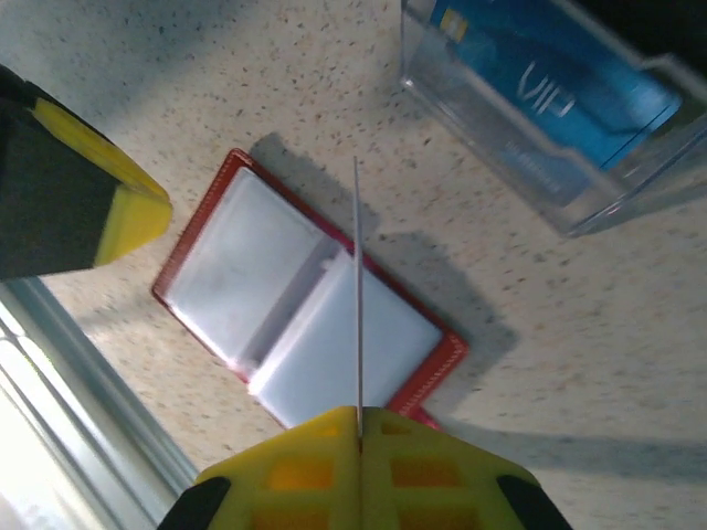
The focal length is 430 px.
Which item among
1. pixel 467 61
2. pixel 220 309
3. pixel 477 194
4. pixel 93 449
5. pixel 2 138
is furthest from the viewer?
pixel 93 449

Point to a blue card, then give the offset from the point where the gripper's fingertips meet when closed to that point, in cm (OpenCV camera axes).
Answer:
(552,88), offset (6.7, -9.7, 5.5)

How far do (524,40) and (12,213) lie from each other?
0.180 meters

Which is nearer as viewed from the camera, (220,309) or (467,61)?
(467,61)

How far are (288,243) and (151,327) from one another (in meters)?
0.119

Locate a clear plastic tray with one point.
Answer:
[519,166]

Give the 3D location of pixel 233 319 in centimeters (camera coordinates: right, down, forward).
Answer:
(-6.6, 2.7, 23.4)

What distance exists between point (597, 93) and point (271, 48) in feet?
0.518

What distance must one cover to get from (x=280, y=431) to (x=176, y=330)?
8.8cm

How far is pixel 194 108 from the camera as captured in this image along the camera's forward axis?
0.794 feet

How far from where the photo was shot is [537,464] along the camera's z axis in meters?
0.194

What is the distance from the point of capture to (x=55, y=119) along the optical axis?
16.0cm

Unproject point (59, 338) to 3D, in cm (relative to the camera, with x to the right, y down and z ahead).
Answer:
(-21.3, 5.0, 30.8)

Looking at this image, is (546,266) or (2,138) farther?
(546,266)

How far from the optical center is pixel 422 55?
0.568 ft

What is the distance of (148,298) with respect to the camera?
0.269 meters

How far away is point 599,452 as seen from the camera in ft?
0.604

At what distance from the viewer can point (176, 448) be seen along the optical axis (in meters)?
0.275

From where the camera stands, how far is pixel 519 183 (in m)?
0.183
